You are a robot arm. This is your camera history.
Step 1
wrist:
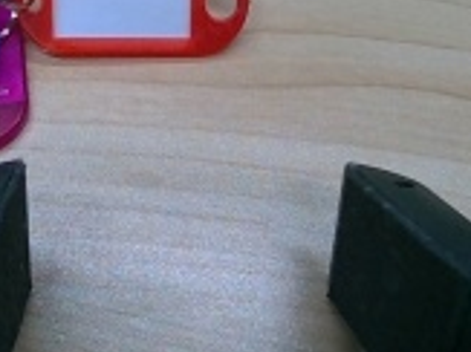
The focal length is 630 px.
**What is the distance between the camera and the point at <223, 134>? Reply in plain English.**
The point at <223, 134> is at a depth of 5.0 inches.

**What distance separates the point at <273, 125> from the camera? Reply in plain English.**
In camera coordinates, the point at <273, 125> has a depth of 5.1 inches.

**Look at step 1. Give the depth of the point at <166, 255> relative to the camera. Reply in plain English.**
In camera coordinates, the point at <166, 255> has a depth of 4.4 inches.

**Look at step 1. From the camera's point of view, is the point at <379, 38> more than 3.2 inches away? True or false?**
true

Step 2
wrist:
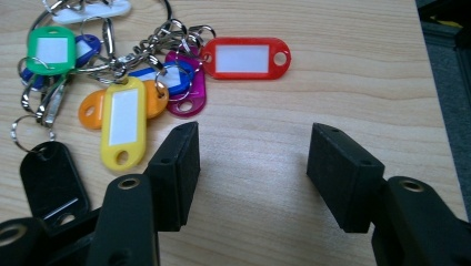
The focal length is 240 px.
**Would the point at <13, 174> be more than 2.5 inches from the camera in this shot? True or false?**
true

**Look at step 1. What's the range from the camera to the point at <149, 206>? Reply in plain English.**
The point at <149, 206> is at a depth of 4.6 inches.

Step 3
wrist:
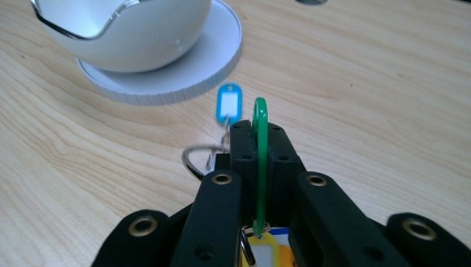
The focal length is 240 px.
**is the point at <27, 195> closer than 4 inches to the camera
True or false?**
false

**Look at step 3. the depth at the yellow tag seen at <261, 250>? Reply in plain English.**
Measured from the camera, the yellow tag seen at <261, 250> is 6.2 inches away.

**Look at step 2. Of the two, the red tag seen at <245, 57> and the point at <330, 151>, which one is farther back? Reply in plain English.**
Out of the red tag seen at <245, 57> and the point at <330, 151>, the one further from the camera is the red tag seen at <245, 57>.

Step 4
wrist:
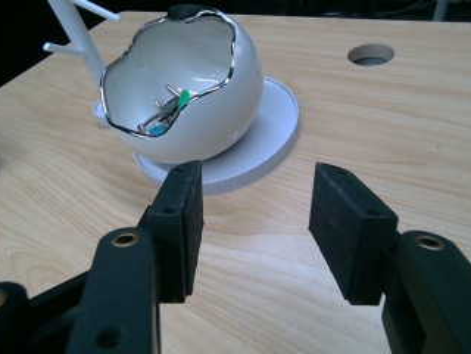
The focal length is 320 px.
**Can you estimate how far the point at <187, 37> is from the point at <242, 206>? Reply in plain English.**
The straight-line distance between the point at <242, 206> and the point at <187, 37> is 6.4 inches.

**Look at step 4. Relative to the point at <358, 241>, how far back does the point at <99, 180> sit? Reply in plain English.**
The offset in depth of the point at <99, 180> relative to the point at <358, 241> is 9.6 inches.

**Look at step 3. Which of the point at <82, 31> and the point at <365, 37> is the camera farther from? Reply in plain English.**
Of the point at <82, 31> and the point at <365, 37>, the one sitting further away is the point at <365, 37>.

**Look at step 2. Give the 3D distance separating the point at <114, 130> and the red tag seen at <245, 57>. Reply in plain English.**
A straight line from the point at <114, 130> to the red tag seen at <245, 57> would be 3.0 inches long.

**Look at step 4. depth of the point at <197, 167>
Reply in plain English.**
The z-distance from the camera to the point at <197, 167> is 4.1 inches.

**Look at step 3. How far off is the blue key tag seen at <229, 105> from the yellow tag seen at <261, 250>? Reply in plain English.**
As the crow flies, the yellow tag seen at <261, 250> to the blue key tag seen at <229, 105> is 4.5 inches.

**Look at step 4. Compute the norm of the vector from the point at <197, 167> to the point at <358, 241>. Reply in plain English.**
Measured in 3D, the distance from the point at <197, 167> to the point at <358, 241> is 2.1 inches.

